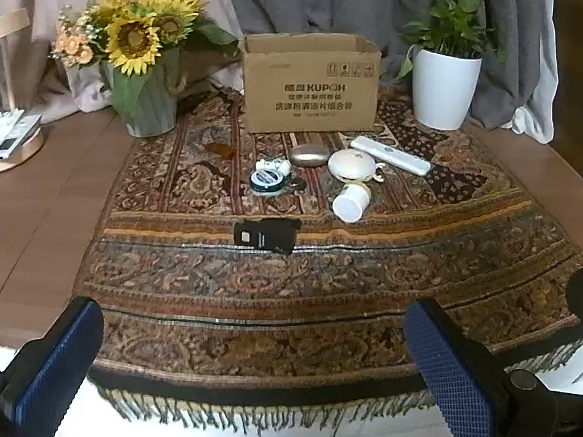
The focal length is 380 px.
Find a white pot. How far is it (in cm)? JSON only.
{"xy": [443, 79], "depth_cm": 61.1}
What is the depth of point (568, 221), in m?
0.434
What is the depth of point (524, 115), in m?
0.649
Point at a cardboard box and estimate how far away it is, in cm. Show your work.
Pixel: (304, 82)
Edge pixels: (244, 83), (378, 81)
Apparent span = sqrt((378 - 244)^2 + (83 - 81)^2) = 134 px
True span: about 22.7 cm
Depth = focal length * true span / apparent span = 380 * 22.7 / 134 = 64.4 cm
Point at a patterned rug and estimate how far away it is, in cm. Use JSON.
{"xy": [220, 334], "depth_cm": 34.9}
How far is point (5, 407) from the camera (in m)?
0.058
